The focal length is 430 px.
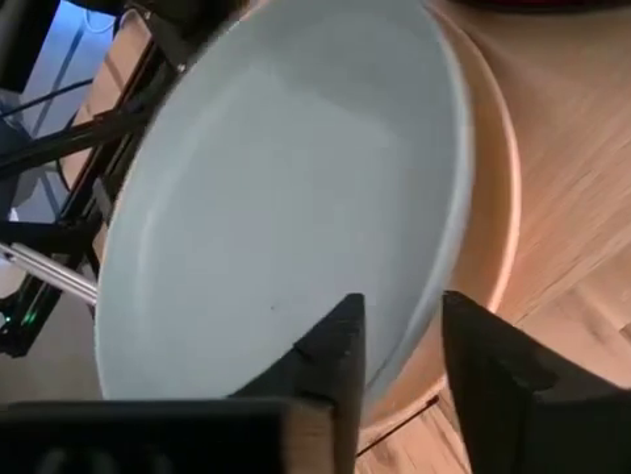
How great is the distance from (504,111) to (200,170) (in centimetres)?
14.5

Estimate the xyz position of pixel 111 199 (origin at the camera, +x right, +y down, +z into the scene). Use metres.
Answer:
(-0.265, -0.049, 0.587)

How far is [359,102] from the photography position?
0.551 ft

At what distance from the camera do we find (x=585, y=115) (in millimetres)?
127

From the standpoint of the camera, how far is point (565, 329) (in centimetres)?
25.3

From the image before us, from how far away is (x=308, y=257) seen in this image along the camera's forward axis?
0.18 metres

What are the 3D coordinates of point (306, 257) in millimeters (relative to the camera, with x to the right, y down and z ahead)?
(-3, 9, 184)

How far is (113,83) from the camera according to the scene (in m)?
0.62

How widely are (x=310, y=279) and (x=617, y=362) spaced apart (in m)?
0.20

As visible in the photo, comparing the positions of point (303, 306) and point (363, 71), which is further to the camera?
point (303, 306)

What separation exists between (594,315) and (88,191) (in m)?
0.62

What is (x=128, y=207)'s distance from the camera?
0.22 metres

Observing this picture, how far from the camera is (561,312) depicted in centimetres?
25.5

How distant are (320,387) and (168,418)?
0.093ft

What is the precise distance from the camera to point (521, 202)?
0.14 m

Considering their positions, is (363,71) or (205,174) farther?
(205,174)

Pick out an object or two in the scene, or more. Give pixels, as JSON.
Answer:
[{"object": "cream plate", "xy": [497, 198]}]

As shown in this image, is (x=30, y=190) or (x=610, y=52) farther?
(x=30, y=190)
